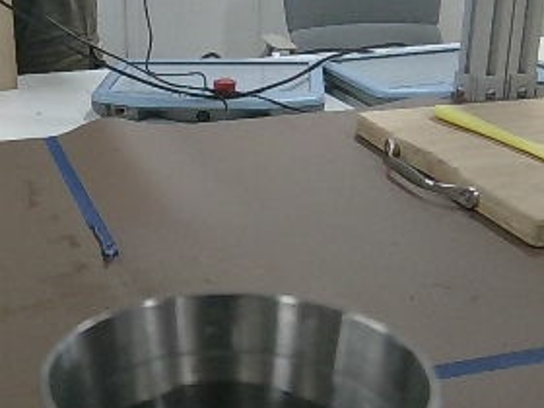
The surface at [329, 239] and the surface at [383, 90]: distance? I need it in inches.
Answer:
26.6 inches
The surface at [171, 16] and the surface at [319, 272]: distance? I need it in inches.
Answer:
90.6 inches
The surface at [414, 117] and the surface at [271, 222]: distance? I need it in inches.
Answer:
8.2 inches
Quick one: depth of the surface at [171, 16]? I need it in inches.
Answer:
105.9 inches
